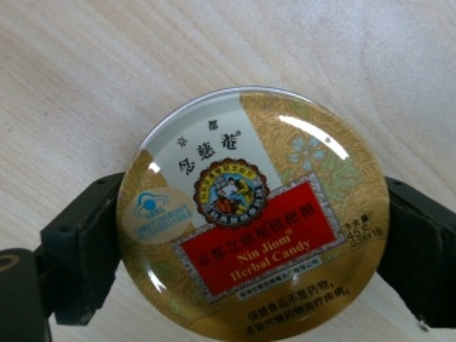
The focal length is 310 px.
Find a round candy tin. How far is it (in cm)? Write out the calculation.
Location: (251, 214)
Edges: (117, 213), (388, 213)
Span in the image = 388 - 117 = 271 px
Physical span: about 6.1 cm
Depth = focal length * physical span / span in the image = 310 * 6.1 / 271 = 7.0 cm
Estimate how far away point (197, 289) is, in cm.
7.3
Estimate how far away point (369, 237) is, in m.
0.070
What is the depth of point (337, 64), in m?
0.092
